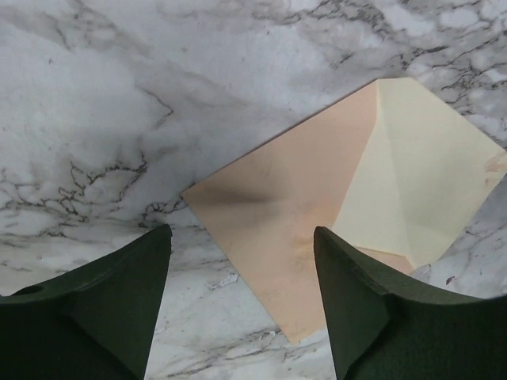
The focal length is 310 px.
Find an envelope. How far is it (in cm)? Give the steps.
Location: (388, 169)
Edges: (236, 269), (474, 127)
Size in the image = √((474 − 236)² + (269 − 127)²) = 277 px
Actual size ≈ 17.0 cm
Distance from the camera = focal length × actual size ÷ size in the image = 310 × 17.0 ÷ 277 = 19.0 cm
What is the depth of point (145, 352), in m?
0.114
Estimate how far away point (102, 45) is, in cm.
11.4
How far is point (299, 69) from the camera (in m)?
0.141
